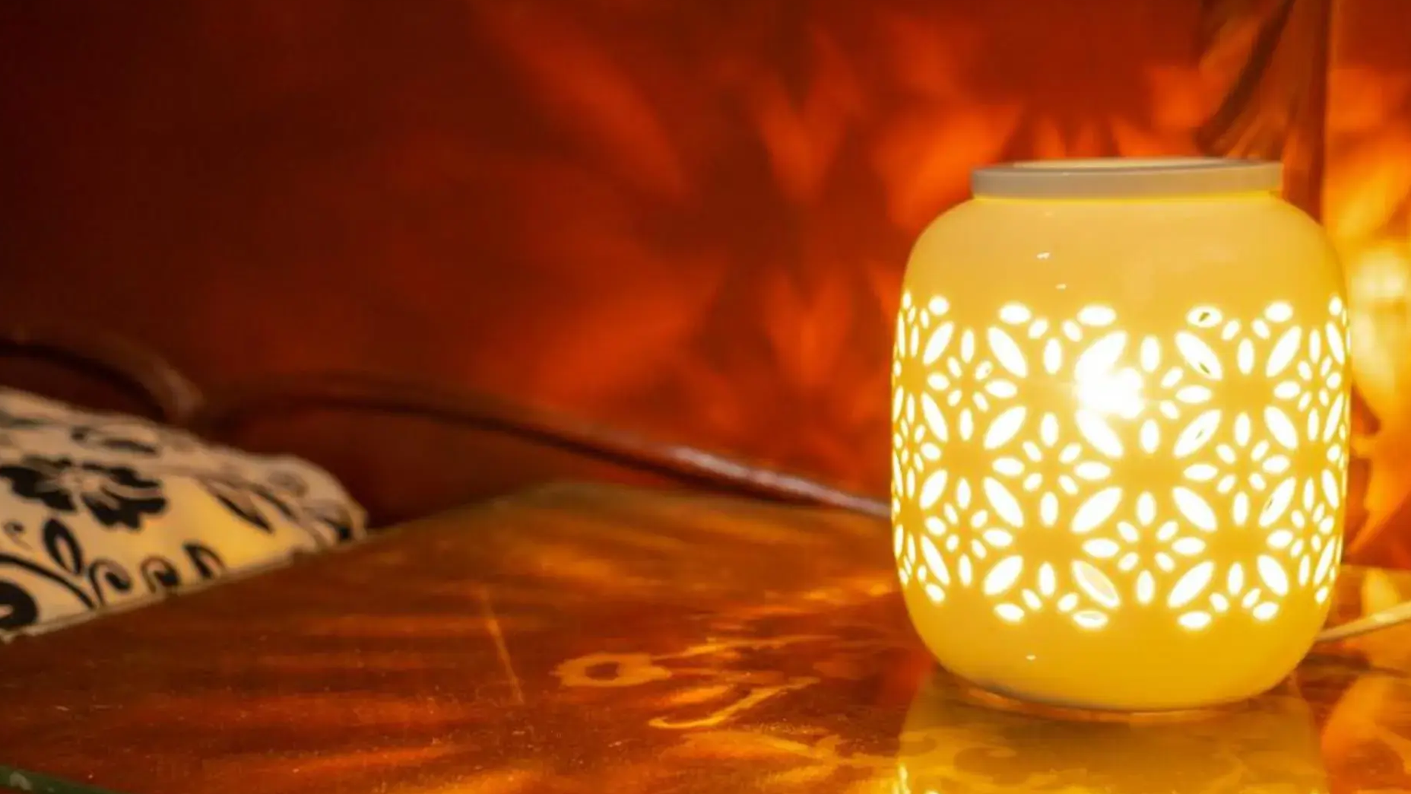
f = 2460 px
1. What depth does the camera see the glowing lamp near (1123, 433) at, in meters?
It's 0.692 m away.
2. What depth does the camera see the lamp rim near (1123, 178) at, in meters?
It's 0.701 m away.
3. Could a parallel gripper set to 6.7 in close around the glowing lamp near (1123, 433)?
Yes.
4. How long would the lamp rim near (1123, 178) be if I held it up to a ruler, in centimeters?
Probably 9.0 cm.
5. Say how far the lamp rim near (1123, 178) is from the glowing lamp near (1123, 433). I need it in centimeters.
Roughly 7.3 cm in a straight line.
